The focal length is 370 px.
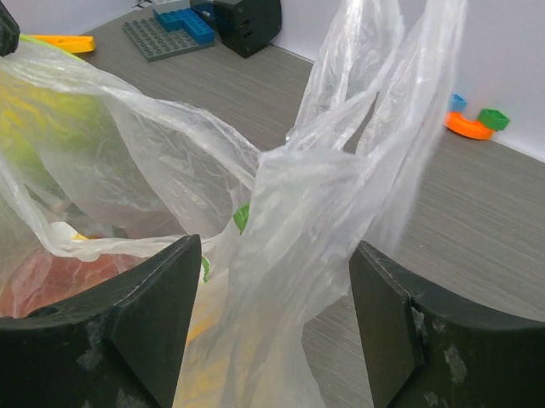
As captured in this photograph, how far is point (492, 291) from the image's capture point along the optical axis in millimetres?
413

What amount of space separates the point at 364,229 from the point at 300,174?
35 millimetres

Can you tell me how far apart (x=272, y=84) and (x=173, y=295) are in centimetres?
56.2

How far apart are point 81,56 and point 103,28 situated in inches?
3.95

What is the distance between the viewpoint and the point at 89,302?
0.277 ft

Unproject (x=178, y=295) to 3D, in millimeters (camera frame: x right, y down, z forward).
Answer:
(-31, 30, 122)

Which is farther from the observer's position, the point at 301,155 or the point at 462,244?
the point at 462,244

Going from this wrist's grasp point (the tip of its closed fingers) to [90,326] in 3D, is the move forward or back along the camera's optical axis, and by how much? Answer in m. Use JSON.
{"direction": "back", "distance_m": 0.083}

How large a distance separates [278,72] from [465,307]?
627 millimetres

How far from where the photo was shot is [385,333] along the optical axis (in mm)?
100

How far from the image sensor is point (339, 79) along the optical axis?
0.146 m

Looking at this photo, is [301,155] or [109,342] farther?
[301,155]

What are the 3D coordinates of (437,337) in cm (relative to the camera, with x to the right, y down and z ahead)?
(3.1, 2.5, 6.8)

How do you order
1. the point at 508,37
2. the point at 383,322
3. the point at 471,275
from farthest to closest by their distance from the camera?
the point at 508,37 → the point at 471,275 → the point at 383,322

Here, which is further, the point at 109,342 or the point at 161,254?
the point at 161,254

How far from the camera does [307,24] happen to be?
0.665 m

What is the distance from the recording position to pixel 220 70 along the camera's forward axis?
640 mm

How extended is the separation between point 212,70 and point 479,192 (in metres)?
0.468

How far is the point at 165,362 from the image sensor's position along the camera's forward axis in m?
0.108

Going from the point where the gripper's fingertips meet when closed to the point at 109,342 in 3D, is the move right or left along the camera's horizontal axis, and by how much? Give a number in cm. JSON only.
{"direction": "left", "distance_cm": 3.2}

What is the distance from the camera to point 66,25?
0.728 meters

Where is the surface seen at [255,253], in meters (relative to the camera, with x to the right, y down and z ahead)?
(-0.006, 0.019, 0.138)

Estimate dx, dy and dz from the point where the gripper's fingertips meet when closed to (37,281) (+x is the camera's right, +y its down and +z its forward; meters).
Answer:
(-0.143, 0.030, 0.075)

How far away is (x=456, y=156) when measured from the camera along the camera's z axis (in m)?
0.551

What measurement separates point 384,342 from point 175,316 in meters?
0.064

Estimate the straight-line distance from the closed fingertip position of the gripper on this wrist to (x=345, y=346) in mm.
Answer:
257

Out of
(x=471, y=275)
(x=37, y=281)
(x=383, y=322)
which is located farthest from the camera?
(x=471, y=275)
